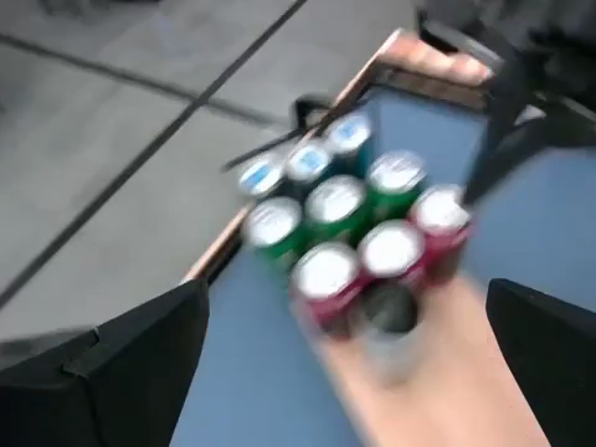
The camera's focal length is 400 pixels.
Would you say the spot at 27,101 sits under 20ft away from the camera? Write 1 for yes and 0 for no.
Answer: 1
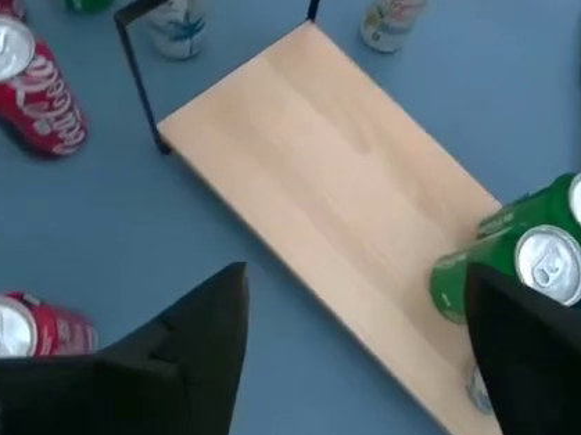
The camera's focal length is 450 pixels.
Would you say the spot at 248,416 sits under 0.5ft away from the camera? Write 1 for yes and 0 for no.
Answer: 0
